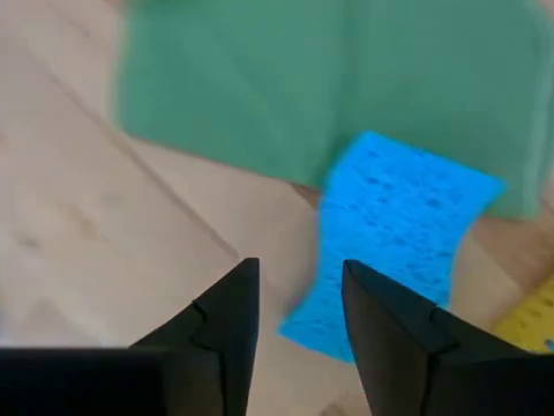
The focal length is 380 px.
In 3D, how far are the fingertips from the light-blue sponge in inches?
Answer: about 2.8 inches
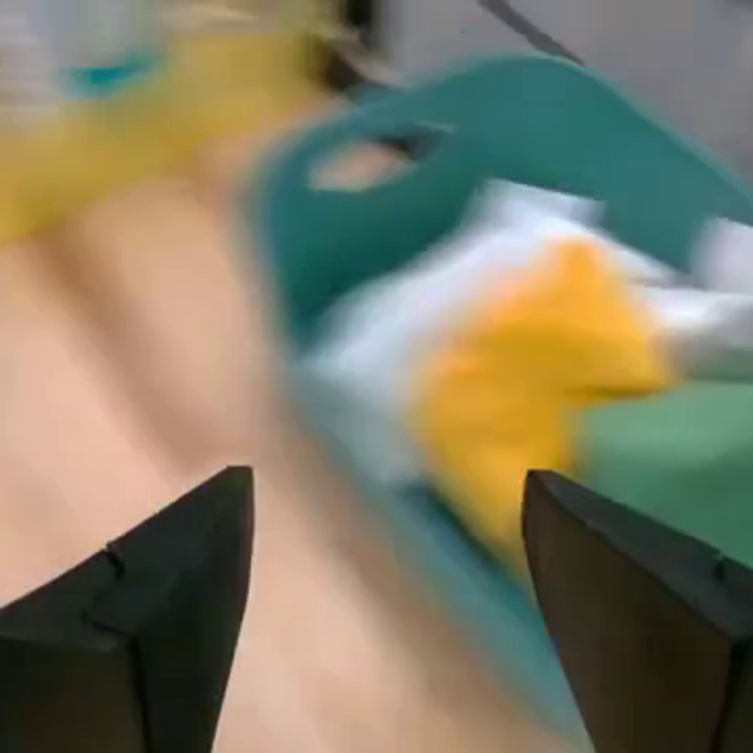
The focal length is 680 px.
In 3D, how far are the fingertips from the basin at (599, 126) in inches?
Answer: about 10.3 inches
